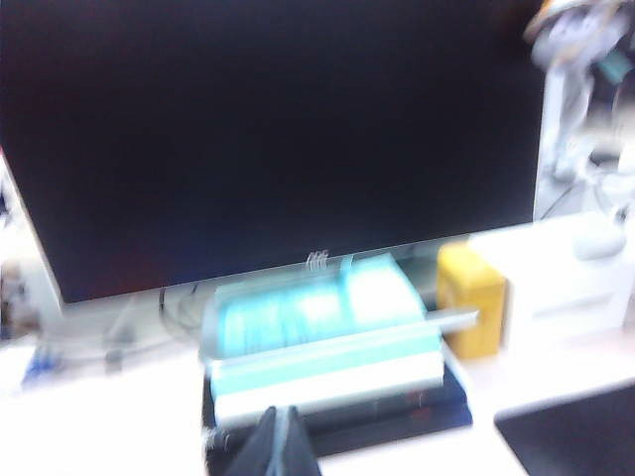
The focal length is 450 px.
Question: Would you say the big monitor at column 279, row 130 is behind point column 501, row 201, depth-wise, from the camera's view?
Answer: No

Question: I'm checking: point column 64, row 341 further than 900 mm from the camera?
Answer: No

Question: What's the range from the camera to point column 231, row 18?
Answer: 376 mm

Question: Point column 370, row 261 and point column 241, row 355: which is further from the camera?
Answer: Point column 370, row 261

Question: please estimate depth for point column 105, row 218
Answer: 430 mm

